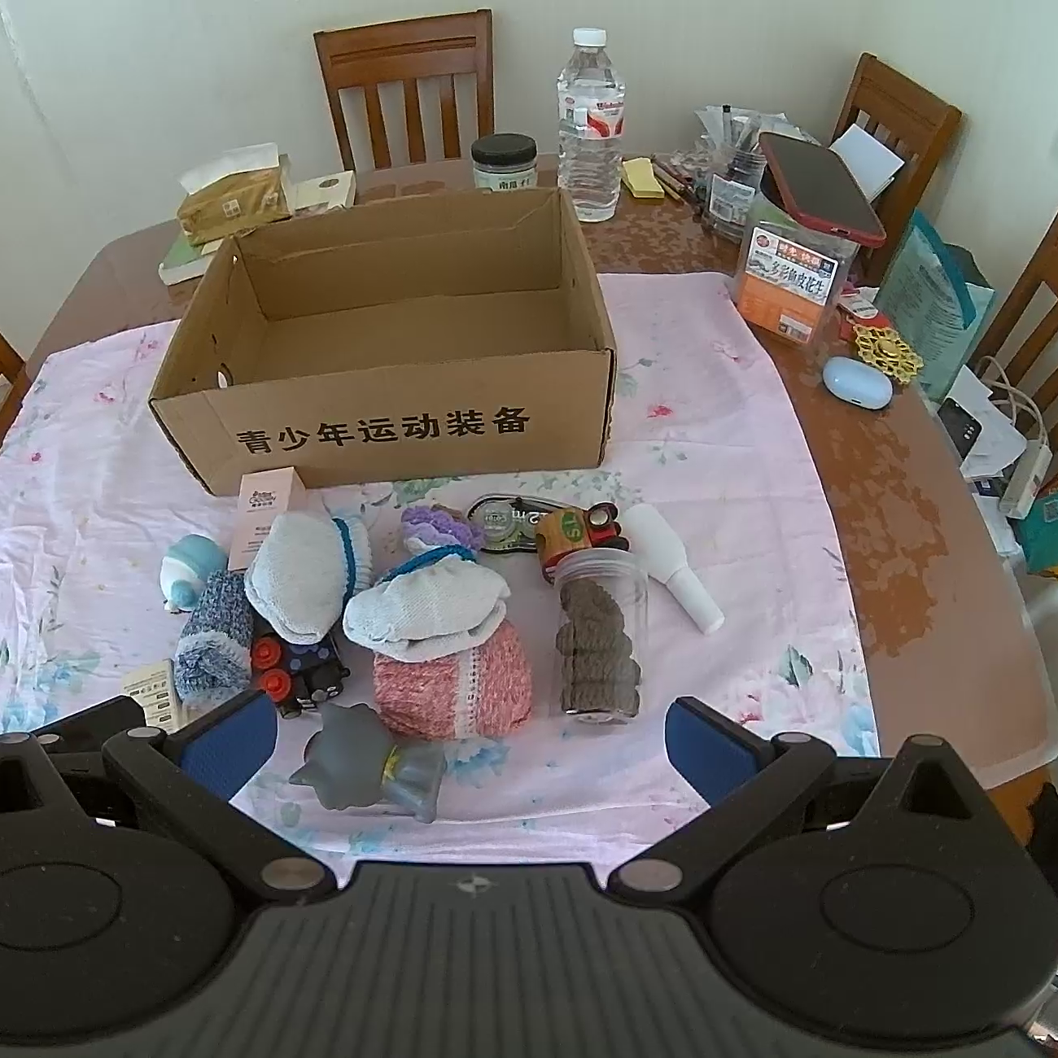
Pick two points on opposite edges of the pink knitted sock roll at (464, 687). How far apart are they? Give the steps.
True size ≈ 8.3 cm
Edge pixels: (377, 711), (529, 671)
Size in pixels = sqrt((529 - 377)^2 + (711 - 671)^2) = 157 px
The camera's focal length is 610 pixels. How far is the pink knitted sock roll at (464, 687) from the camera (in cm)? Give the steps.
Distance = focal length * true size / size in pixels = 610 * 8.3 / 157 = 32.2 cm
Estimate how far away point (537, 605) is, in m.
0.360
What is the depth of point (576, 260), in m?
0.387
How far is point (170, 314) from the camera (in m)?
0.570
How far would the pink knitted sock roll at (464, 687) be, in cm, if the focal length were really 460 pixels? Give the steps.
Distance = focal length * true size / size in pixels = 460 * 8.3 / 157 = 24.3 cm
